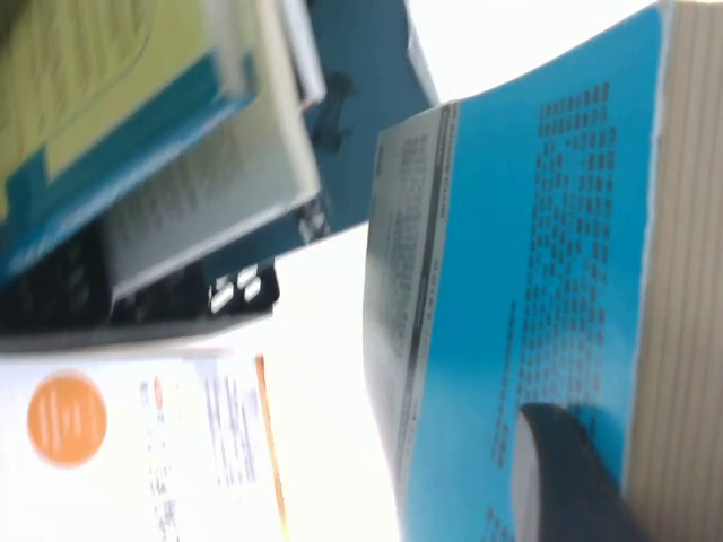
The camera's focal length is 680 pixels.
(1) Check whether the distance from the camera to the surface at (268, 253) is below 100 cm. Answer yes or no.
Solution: yes
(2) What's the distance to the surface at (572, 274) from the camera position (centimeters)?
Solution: 11.2 cm
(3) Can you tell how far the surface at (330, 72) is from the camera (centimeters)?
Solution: 45.8 cm
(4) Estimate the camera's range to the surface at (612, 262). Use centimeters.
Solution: 10.1 cm
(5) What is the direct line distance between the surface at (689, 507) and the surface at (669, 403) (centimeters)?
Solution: 1.3 cm
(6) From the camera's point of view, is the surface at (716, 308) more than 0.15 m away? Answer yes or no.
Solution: no
